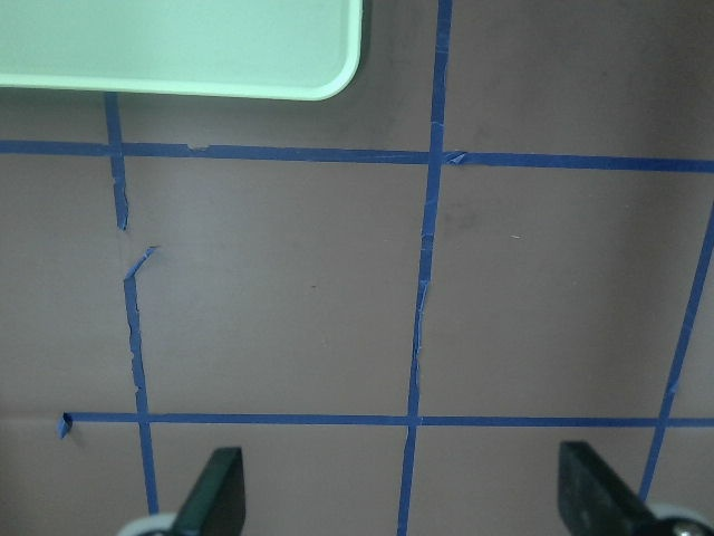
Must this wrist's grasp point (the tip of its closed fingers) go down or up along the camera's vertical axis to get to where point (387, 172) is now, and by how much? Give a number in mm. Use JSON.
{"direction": "up", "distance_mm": 133}

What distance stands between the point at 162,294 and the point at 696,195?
44.3 centimetres

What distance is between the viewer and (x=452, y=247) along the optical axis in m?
0.424

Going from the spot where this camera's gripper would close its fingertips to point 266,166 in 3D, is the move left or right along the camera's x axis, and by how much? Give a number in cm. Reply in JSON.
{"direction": "left", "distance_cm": 8.3}

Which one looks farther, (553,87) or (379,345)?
(379,345)

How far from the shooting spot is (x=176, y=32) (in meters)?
0.365

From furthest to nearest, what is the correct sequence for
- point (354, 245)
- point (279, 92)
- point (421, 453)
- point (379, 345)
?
point (421, 453) > point (379, 345) > point (354, 245) > point (279, 92)

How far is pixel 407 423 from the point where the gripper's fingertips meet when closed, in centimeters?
32.8

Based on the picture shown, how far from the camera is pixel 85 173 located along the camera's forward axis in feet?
1.295

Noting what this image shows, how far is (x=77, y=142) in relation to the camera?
387 millimetres

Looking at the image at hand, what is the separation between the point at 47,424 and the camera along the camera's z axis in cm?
46.3

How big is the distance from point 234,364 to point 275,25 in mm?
273

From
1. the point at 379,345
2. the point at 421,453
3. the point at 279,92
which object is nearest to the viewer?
the point at 279,92

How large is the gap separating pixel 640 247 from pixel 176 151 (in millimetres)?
381

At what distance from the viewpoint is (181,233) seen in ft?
1.353

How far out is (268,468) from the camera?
1.594 ft

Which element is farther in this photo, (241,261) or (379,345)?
(379,345)

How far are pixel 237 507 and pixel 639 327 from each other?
419mm

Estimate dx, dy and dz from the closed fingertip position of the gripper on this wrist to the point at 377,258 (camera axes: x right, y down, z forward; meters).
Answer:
(0.003, -0.067, 0.264)

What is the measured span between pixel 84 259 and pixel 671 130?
1.555 ft

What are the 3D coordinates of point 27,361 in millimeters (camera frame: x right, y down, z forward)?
(-284, 78, 443)

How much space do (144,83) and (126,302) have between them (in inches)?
6.92

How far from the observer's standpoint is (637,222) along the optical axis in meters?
0.423

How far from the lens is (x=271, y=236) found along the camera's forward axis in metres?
0.415

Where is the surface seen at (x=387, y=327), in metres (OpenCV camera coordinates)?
(0.025, 0.050, 0.445)

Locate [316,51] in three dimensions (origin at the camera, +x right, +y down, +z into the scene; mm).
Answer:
(-31, -157, 372)
